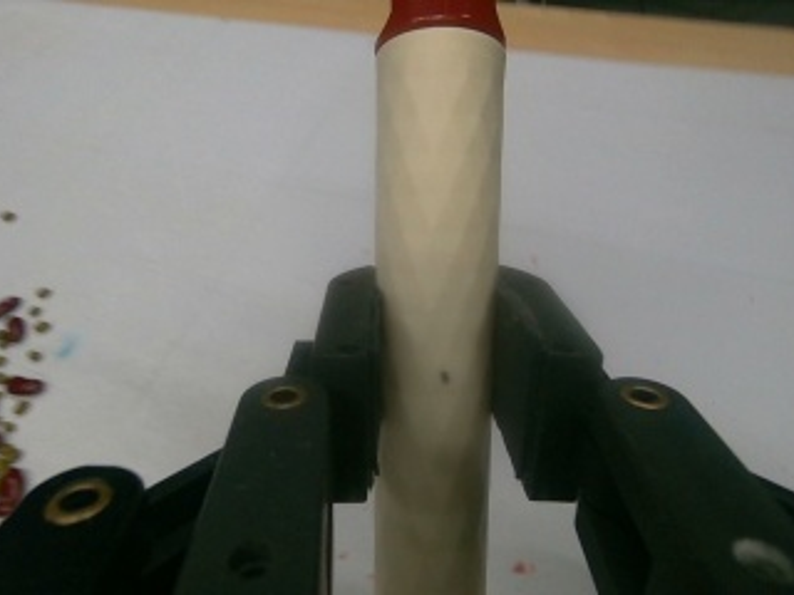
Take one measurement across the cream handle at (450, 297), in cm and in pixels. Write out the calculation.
Physical size ≈ 1.8 cm
Edge pixels: (382, 296), (491, 298)
Apparent size = √((491 - 382)² + (298 - 296)²) = 109 px
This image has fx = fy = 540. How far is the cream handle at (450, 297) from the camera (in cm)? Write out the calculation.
Distance from the camera = focal length × physical size / apparent size = 540 × 1.8 / 109 = 8.9 cm
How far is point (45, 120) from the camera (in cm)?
33.4
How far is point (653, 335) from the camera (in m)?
0.214
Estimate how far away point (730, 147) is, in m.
0.274
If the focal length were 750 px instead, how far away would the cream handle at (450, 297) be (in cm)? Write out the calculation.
Distance from the camera = focal length × physical size / apparent size = 750 × 1.8 / 109 = 12.4 cm
